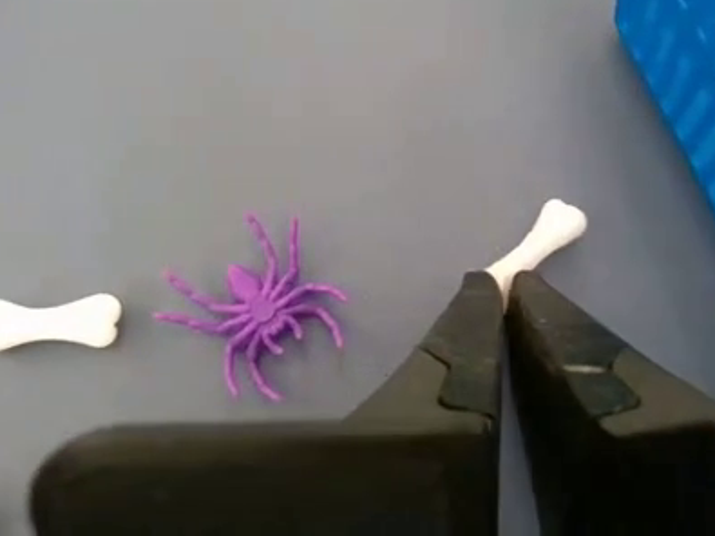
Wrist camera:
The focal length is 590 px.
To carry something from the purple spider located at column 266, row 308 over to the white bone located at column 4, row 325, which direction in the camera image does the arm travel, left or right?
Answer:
left
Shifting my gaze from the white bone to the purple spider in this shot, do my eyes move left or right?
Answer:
right
